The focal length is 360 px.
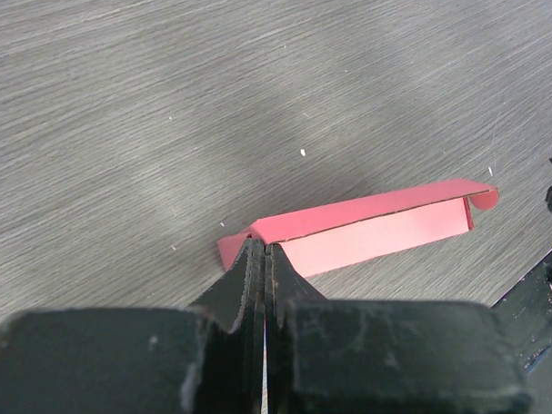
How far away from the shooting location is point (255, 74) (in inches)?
10.24

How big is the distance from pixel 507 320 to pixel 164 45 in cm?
35.0

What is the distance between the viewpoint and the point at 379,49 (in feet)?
0.991

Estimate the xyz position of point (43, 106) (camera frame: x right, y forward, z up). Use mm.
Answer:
(-139, 210, 60)

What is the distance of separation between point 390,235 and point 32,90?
0.728 feet

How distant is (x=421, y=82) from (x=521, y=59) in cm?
13.8

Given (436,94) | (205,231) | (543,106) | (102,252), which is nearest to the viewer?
(102,252)

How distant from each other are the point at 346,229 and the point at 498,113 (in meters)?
0.264

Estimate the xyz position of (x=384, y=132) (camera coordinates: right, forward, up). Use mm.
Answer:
(88, 291, 61)

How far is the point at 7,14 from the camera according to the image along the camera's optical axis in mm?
211

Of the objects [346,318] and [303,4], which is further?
[303,4]

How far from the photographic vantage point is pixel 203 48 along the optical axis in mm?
249

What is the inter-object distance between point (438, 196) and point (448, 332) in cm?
16.2

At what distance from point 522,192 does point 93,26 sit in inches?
14.94

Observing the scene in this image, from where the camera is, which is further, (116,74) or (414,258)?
(414,258)

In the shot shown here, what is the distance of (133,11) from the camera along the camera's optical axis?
0.236 m

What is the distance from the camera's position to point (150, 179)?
0.737 feet

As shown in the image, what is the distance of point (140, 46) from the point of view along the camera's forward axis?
0.770 feet

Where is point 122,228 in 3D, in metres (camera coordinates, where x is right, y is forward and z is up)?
(-0.093, 0.215, -0.013)

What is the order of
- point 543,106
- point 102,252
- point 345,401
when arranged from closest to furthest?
point 345,401, point 102,252, point 543,106

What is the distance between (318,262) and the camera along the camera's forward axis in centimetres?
16.8

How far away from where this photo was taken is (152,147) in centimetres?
22.8

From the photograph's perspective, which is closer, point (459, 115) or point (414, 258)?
point (414, 258)
